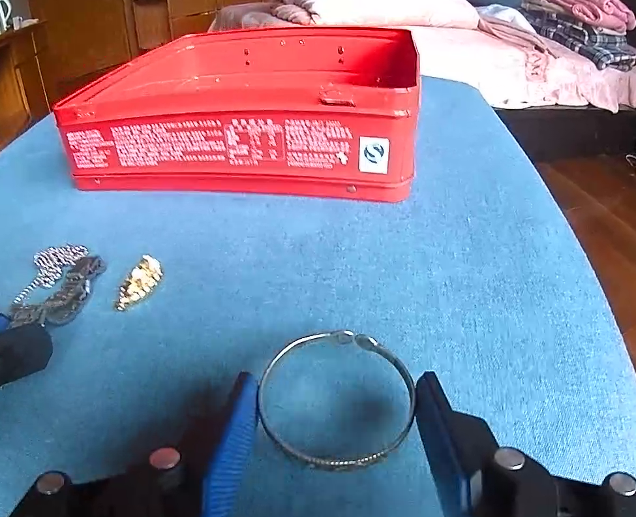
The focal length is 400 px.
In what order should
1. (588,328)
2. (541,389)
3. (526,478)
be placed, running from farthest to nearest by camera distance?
(588,328) → (541,389) → (526,478)

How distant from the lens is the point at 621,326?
75.4 centimetres

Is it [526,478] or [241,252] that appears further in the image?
[241,252]

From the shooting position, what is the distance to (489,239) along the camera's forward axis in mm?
199

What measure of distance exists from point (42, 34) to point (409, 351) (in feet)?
8.847

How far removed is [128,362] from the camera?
146 mm

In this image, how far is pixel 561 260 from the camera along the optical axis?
7.31 inches

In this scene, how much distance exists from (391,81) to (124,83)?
259 millimetres

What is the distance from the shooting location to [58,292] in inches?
6.92

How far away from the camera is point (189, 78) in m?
0.404

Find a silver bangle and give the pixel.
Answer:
(336, 400)

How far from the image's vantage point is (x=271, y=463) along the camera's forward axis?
0.115 metres

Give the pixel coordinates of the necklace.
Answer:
[59, 266]

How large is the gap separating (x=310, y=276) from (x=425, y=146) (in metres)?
0.160

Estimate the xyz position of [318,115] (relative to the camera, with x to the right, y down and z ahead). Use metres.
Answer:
(-0.001, -0.074, 0.198)

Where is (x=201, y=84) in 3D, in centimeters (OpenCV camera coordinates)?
(-13.5, -20.0, 41.6)

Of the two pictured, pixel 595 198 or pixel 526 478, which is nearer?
pixel 526 478

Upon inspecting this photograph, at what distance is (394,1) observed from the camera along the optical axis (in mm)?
1032

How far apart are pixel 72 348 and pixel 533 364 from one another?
196 mm
